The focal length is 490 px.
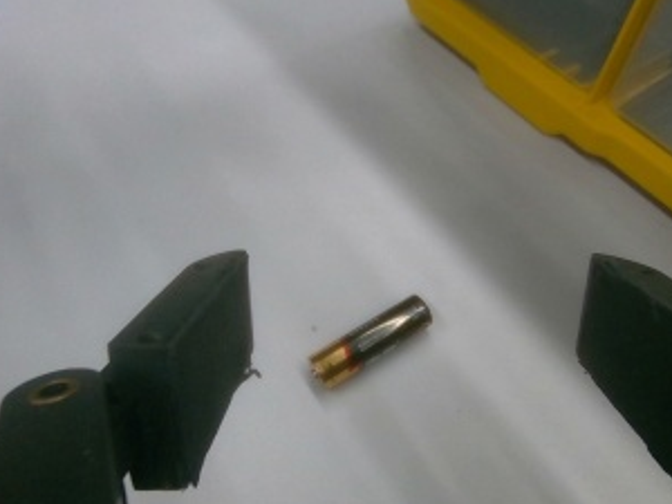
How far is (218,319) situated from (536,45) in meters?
0.231

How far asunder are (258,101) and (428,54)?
10.5cm

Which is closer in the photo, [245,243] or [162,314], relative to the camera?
[162,314]

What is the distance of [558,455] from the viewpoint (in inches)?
6.49

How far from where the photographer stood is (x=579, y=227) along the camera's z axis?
0.215 meters

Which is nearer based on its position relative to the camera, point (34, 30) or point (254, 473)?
point (254, 473)

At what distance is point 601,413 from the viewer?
171 millimetres

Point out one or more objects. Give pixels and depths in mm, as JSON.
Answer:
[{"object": "small black-and-gold battery", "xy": [370, 339], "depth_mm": 181}]

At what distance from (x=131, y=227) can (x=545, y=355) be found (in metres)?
0.185

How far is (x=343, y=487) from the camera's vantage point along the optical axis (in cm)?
16.4

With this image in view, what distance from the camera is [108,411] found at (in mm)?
63

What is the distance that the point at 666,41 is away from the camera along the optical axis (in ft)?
0.605

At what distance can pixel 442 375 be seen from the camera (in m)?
0.182

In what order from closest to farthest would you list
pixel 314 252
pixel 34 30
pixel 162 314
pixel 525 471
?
pixel 162 314
pixel 525 471
pixel 314 252
pixel 34 30

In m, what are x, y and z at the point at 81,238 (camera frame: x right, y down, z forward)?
(-0.112, -0.006, 0.223)

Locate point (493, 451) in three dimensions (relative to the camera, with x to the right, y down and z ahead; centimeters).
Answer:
(5.5, 7.0, 16.7)

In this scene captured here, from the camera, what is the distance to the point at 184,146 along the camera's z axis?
0.822ft

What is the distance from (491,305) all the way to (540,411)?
44mm
